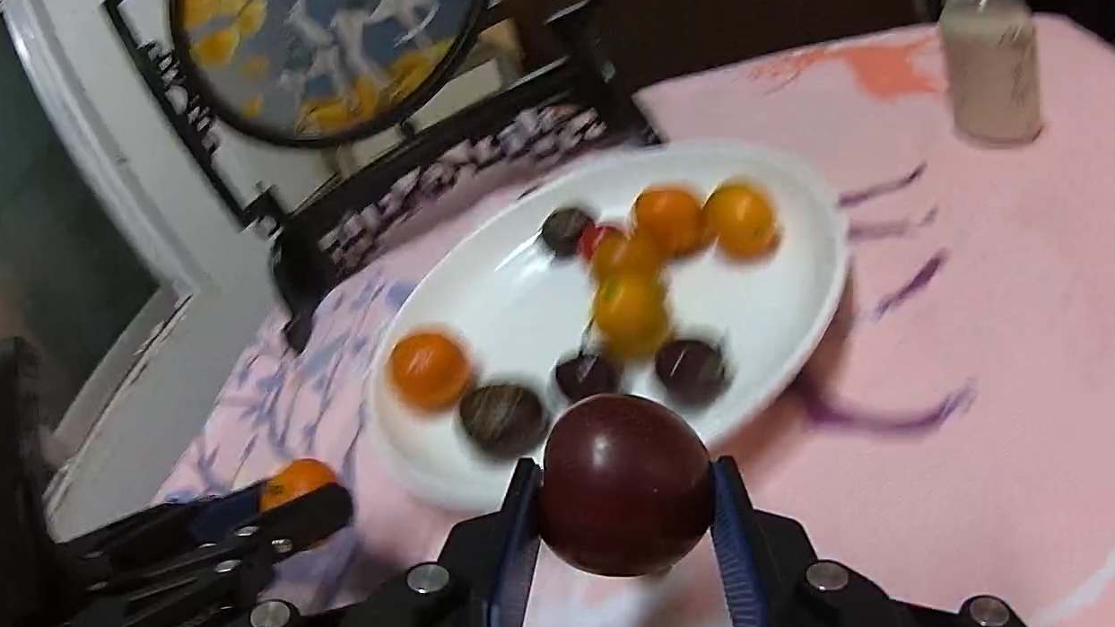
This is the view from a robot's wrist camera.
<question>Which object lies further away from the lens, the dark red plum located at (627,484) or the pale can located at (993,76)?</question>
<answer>the pale can</answer>
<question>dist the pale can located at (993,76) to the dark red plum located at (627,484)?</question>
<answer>30.9 cm</answer>
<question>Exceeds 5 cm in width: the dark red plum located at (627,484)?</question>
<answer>nope</answer>
